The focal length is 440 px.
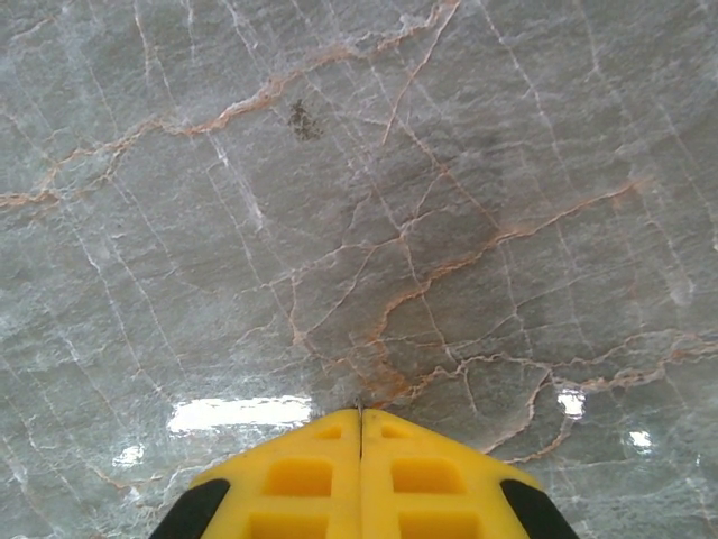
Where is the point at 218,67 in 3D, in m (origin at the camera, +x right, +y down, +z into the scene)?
(-0.032, -0.044, 0.096)

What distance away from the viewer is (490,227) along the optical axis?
3.68 inches

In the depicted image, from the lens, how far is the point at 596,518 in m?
0.101

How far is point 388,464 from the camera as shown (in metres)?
0.069

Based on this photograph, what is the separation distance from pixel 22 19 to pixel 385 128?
0.088 meters

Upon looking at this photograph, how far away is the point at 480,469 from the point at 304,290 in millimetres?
54

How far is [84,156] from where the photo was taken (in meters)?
0.104

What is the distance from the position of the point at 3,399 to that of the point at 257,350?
77 millimetres

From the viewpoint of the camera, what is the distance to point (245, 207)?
3.97 inches

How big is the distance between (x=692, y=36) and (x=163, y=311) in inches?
5.01

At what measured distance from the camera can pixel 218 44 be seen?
0.095m

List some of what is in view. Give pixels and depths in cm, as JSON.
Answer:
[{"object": "desk", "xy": [336, 168], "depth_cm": 9.6}]

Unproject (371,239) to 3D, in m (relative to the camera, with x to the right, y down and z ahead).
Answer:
(0.002, -0.006, 0.098)

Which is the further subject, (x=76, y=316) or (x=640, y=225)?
(x=76, y=316)

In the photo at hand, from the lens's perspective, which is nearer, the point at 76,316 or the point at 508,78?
the point at 508,78

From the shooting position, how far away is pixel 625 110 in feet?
0.282

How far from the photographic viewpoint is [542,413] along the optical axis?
3.88 inches

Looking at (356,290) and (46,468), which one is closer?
(356,290)
